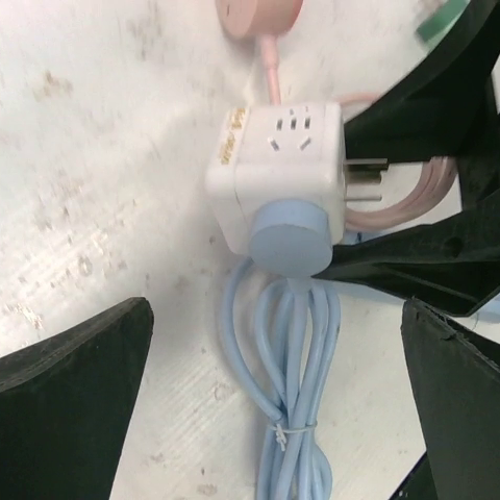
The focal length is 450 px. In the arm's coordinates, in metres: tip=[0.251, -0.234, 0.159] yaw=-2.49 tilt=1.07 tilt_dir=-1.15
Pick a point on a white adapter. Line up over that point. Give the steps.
White adapter: at (278, 156)
Where the gripper would land: (194, 311)
Offset right in the picture ≈ 0.012 m
Offset up in the picture ≈ 0.064 m
Picture right, in the arm's axes = (cos(yaw), sin(yaw)) = (cos(-2.49), sin(-2.49)) = (-0.795, -0.606)
Picture up, in the arm's axes = (-sin(yaw), cos(yaw)) = (0.606, -0.795)
Move = offset right · picture right + offset up · picture up = 0.012 · (-0.795, -0.606) + 0.064 · (0.606, -0.795) = (0.029, -0.058) m
New position = tip + move = (0.251, -0.234) + (0.029, -0.058) = (0.280, -0.292) m
Length of the move = √(0.029² + (-0.058)²) = 0.065 m
Already lined up (within 0.02 m)? 0.065 ≥ 0.02, so no
